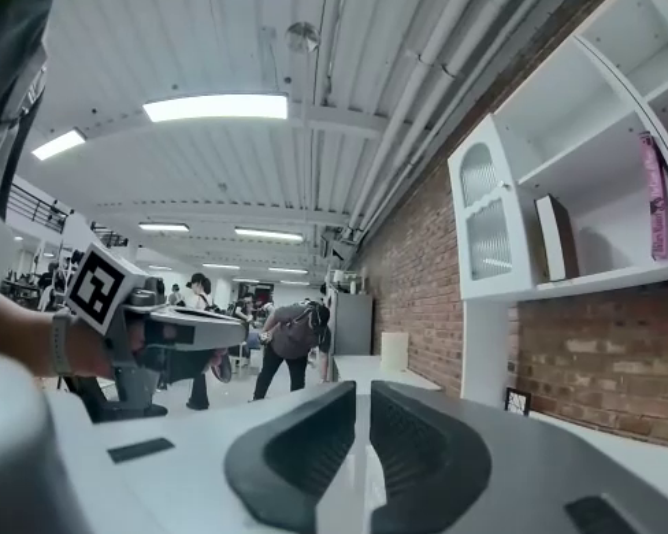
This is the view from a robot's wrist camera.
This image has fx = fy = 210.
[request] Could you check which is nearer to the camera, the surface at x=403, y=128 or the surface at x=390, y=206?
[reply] The surface at x=403, y=128
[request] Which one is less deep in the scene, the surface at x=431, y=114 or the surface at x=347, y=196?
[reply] The surface at x=431, y=114
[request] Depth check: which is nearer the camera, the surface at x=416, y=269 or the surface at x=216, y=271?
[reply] The surface at x=416, y=269
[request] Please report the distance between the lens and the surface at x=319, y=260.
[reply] Approx. 4.7 m
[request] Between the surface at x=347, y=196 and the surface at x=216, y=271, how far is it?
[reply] Approx. 3.9 m
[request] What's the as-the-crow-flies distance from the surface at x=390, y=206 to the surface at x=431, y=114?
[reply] Approx. 1.4 m
